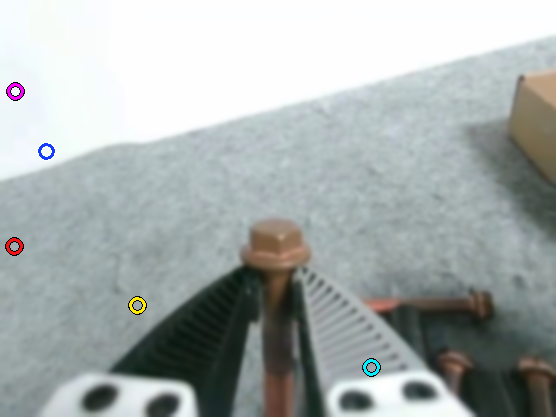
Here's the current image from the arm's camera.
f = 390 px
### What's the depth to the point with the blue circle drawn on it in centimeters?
42.4cm

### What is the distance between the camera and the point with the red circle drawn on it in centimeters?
33.1cm

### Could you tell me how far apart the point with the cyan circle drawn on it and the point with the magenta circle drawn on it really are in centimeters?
43.2cm

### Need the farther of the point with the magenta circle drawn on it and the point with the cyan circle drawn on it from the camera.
The point with the magenta circle drawn on it

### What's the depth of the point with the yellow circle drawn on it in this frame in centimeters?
25.8cm

